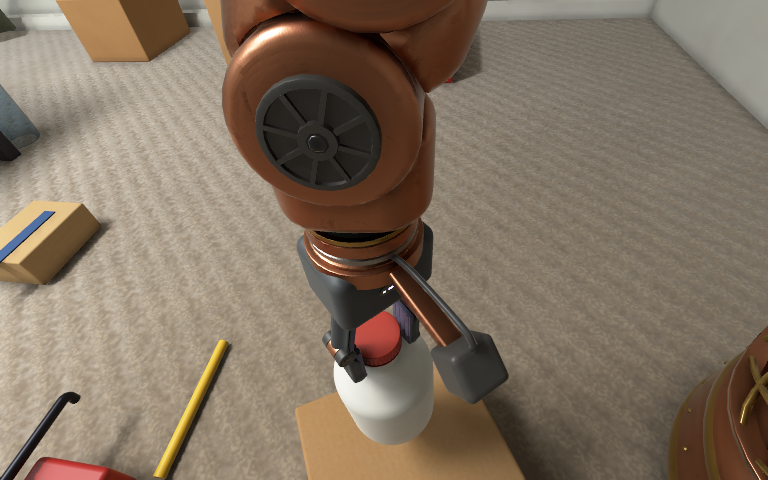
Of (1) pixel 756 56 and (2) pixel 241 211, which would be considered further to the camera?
(1) pixel 756 56

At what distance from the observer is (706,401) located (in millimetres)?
546

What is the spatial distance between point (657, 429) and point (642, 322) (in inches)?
8.54

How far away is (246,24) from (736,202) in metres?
1.32

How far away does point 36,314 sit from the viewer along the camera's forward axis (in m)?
0.88

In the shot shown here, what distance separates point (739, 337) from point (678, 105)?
98.7cm

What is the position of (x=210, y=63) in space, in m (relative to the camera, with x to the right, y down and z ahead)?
(-0.897, -0.913, 1.913)

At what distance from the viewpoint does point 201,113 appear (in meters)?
1.54

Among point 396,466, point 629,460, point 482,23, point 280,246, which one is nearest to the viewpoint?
point 396,466

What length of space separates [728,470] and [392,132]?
0.62 metres

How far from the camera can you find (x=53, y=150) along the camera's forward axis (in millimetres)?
1405

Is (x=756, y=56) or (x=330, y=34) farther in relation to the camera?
(x=756, y=56)

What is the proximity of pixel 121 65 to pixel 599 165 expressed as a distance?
7.656 ft

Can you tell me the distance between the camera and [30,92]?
1.80 m

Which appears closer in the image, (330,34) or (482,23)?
(330,34)

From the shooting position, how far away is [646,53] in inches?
65.63

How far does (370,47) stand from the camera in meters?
0.10

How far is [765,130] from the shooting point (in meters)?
1.21

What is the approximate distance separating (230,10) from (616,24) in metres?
2.46

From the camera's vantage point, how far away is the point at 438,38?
0.11 meters

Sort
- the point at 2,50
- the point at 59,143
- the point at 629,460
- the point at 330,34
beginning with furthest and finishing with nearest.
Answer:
1. the point at 2,50
2. the point at 59,143
3. the point at 629,460
4. the point at 330,34

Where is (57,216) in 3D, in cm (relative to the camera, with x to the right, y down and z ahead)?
(-87.2, -6.3, 98.7)

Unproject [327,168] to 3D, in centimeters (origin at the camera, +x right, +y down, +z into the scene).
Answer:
(-2.0, -2.6, 13.2)
